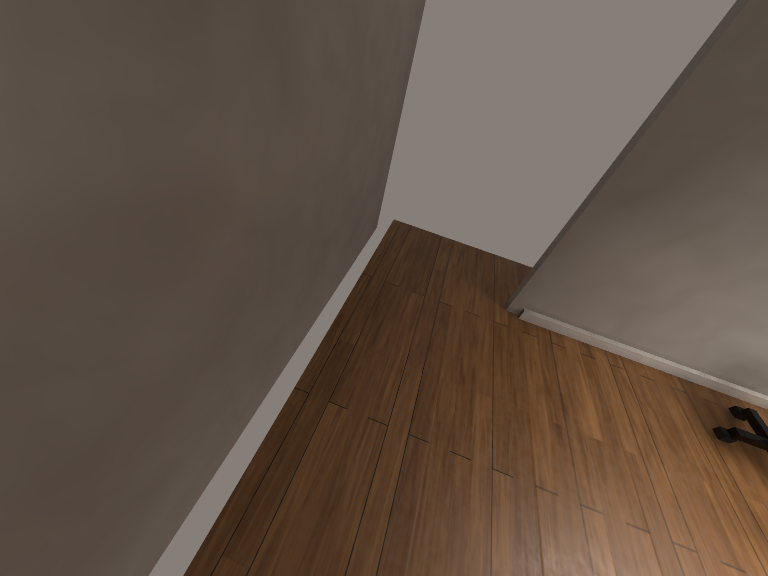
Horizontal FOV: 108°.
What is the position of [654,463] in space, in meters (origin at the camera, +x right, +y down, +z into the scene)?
(1.799, 1.167, 1.850)

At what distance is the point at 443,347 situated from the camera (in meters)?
2.170

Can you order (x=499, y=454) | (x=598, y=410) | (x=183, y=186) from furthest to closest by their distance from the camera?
1. (x=598, y=410)
2. (x=499, y=454)
3. (x=183, y=186)

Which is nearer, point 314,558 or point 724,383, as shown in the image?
point 314,558

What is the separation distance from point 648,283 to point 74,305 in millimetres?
2980

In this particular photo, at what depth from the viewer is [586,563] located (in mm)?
1402

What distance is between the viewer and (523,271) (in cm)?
314.6

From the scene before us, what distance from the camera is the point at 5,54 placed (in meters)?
0.341

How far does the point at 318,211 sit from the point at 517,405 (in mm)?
1832

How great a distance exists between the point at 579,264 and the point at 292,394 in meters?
2.261

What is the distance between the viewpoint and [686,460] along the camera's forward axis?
1.912 metres

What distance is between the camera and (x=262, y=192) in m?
0.925

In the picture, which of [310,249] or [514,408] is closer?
[310,249]

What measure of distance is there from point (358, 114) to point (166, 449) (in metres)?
1.663

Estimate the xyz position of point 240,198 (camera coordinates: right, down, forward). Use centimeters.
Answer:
(-43.0, -26.8, 83.3)

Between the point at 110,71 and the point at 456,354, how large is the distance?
2.153 m

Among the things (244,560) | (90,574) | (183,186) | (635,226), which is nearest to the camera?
(183,186)

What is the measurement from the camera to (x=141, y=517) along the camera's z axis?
0.921m

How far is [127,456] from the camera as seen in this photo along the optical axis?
30.15 inches

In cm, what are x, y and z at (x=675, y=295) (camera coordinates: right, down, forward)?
(216.8, 5.6, 206.9)

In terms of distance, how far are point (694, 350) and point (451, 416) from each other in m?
2.224

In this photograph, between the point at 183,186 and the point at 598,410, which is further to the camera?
the point at 598,410

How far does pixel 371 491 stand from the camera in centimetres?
143.1
